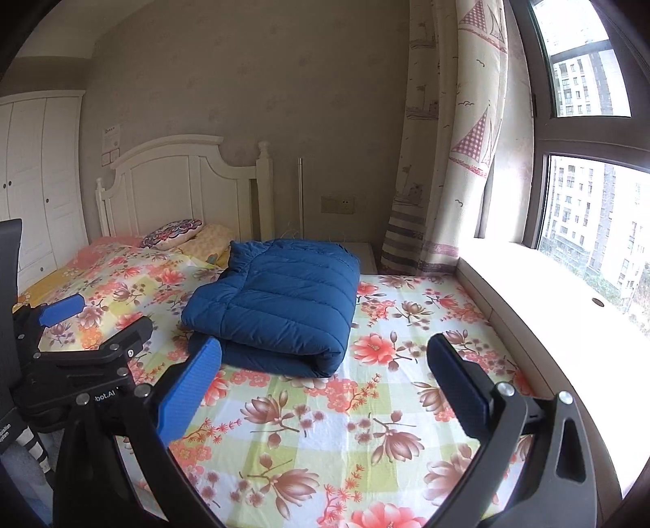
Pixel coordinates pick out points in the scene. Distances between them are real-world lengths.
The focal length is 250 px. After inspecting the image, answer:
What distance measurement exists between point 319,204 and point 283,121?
1.705 feet

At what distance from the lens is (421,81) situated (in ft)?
2.68

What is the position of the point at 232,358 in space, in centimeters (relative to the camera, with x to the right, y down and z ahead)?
(-14.3, 14.3, 35.8)

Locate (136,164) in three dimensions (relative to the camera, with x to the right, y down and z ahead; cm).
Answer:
(-133.7, -73.9, 130.9)

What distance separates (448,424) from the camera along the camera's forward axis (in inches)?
9.49

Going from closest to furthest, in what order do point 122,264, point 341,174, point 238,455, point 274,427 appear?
point 238,455, point 274,427, point 122,264, point 341,174

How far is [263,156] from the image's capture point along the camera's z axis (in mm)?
1239

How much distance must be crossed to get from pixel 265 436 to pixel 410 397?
195 mm

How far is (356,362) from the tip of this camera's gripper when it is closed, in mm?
273

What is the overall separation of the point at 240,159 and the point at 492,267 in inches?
52.84

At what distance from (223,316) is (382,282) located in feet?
1.35

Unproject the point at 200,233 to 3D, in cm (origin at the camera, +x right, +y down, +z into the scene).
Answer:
(-67.5, -18.8, 126.0)

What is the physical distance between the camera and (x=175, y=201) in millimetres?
1390

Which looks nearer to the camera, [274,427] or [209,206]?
[274,427]

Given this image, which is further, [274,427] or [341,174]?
[341,174]

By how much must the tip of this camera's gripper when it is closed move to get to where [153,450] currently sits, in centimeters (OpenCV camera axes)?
(-4.4, 1.0, -9.0)

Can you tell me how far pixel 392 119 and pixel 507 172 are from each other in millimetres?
704

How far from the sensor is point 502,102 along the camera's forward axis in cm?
42.0

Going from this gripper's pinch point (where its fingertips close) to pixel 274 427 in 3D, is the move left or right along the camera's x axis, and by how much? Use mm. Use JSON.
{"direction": "left", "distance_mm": 62}

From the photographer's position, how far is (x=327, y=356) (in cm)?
32.6

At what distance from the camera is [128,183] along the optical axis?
136.9cm

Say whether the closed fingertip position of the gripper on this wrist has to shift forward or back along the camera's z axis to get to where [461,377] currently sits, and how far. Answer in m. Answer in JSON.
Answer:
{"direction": "back", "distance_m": 0.052}

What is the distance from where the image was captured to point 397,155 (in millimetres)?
1213

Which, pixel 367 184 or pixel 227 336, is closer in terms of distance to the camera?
pixel 227 336

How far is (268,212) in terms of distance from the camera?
136.2 cm

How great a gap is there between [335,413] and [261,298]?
0.679 ft

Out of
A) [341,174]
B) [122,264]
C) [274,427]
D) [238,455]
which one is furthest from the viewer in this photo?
[341,174]
